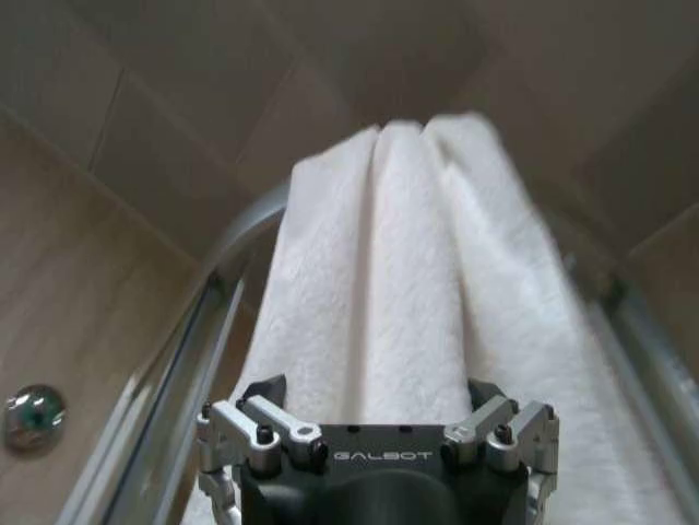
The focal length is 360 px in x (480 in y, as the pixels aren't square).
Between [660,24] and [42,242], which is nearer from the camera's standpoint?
[660,24]

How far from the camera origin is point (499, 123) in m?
0.81

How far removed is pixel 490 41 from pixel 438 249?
60.7 centimetres

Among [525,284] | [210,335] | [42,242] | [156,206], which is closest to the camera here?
[525,284]

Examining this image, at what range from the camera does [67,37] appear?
78.6 cm

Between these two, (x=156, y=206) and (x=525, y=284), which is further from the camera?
(x=156, y=206)

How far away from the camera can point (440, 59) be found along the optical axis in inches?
29.88

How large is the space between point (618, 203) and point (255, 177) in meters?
0.92

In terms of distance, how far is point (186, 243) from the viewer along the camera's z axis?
3.384ft

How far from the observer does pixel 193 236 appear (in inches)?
40.09

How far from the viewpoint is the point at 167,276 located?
998 millimetres

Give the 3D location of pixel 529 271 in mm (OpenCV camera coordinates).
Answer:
(122, 1, 245)

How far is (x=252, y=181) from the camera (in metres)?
0.92

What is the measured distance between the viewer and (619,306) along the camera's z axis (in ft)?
1.68

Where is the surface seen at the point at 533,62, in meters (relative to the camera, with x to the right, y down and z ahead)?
(0.385, -0.330, 0.750)

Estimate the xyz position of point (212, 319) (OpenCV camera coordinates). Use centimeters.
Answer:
(-21.4, 5.7, 53.9)

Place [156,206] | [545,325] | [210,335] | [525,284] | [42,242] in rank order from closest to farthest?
[545,325]
[525,284]
[210,335]
[42,242]
[156,206]

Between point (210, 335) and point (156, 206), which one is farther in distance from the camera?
point (156, 206)

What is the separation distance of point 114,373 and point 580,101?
1.14 m

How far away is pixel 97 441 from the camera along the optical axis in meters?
0.72

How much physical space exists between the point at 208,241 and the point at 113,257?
23.3 cm

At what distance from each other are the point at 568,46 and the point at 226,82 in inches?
29.22

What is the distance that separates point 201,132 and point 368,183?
637mm
